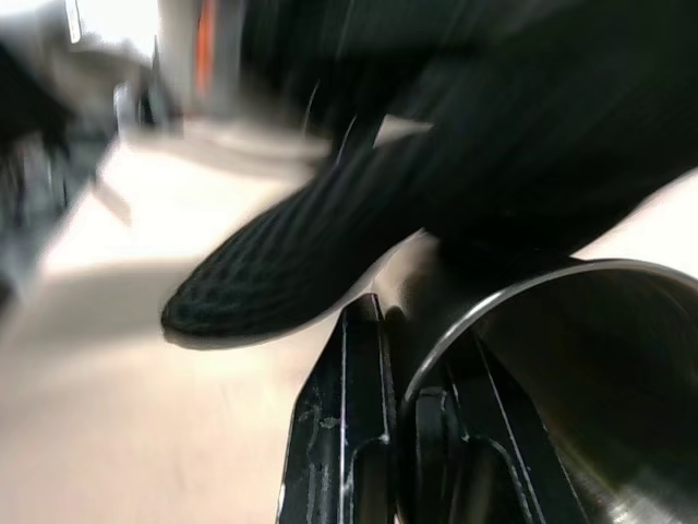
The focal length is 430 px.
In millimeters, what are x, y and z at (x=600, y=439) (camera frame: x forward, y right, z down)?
(95, 57, 39)

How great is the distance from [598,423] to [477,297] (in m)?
0.056

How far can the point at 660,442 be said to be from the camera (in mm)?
88

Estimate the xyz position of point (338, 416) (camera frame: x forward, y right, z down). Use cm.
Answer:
(6.0, -0.1, 2.2)

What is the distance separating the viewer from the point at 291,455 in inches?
2.29

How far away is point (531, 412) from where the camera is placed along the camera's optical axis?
0.061m

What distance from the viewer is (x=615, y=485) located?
9.1 cm

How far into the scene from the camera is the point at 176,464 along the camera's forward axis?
0.529 feet

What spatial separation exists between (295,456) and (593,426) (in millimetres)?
74

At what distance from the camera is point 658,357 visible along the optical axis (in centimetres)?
8.4

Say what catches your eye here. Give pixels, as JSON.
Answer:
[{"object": "metal cup", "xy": [611, 371]}, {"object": "pouch", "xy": [327, 252]}]

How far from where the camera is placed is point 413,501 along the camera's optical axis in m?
0.061

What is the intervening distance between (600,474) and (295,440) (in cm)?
7.4

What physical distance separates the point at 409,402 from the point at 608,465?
0.062 metres

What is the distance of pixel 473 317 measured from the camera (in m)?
0.063
